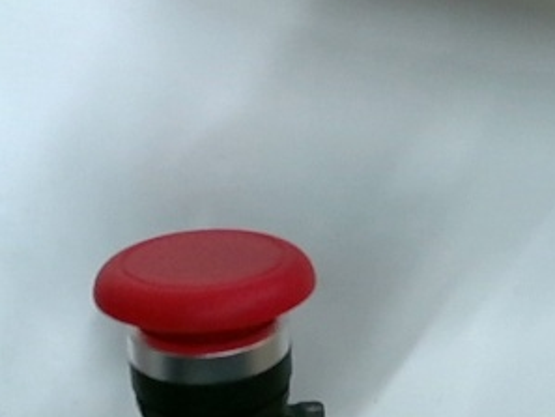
Depth to the point at 277,281, please.
Answer:
Approximately 12.8 cm
Say whether the point at 268,359 sits closer to the lens than the point at 398,232 does. Answer yes or no.
Answer:
Yes
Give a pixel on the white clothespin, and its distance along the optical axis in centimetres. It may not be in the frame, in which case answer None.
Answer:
None
please estimate depth for the red button at 204,281
It may not be in the frame, in which case answer None.
Answer:
Approximately 12.6 cm
